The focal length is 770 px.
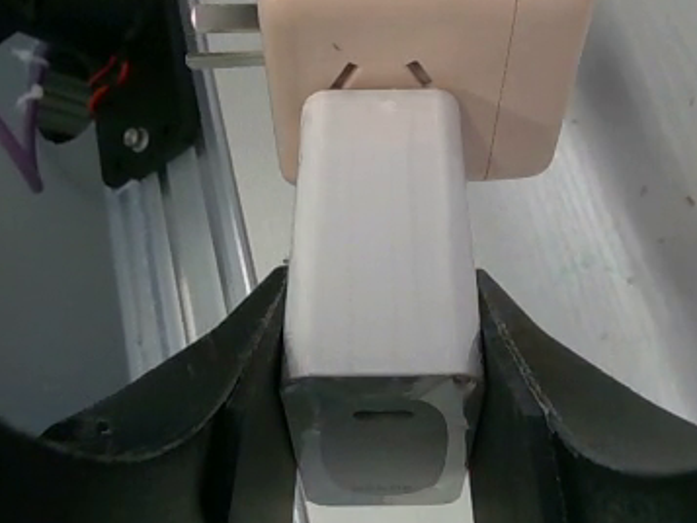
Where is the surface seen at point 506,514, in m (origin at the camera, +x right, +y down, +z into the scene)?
(0.018, 0.029, 0.091)

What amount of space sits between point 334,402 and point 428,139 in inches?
1.83

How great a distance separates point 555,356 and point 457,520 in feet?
0.65

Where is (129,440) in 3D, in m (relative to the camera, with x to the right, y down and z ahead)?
(-0.019, 0.016, 0.071)

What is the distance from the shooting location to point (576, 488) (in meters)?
0.06

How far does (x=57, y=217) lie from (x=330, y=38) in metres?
0.38

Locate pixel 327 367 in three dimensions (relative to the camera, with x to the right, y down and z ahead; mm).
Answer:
(-3, 14, 106)

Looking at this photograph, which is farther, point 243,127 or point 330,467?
point 243,127

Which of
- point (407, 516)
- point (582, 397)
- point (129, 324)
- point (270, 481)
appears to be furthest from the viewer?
point (129, 324)

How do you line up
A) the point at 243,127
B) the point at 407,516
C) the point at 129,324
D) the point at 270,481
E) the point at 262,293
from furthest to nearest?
the point at 129,324 → the point at 243,127 → the point at 407,516 → the point at 262,293 → the point at 270,481

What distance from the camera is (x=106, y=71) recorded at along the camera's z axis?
42.1cm

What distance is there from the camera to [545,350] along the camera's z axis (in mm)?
100

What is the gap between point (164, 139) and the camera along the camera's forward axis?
15.34 inches

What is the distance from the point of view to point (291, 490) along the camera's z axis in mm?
128

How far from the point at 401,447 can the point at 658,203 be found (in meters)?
0.16

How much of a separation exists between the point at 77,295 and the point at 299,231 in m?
0.35

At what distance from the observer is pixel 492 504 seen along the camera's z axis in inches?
4.05

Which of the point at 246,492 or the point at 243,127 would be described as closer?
the point at 246,492

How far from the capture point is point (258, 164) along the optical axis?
36.4 centimetres

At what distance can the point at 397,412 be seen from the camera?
0.367 feet

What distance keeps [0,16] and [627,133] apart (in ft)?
0.92

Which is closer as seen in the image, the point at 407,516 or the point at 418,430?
the point at 418,430

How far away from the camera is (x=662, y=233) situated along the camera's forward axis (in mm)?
244
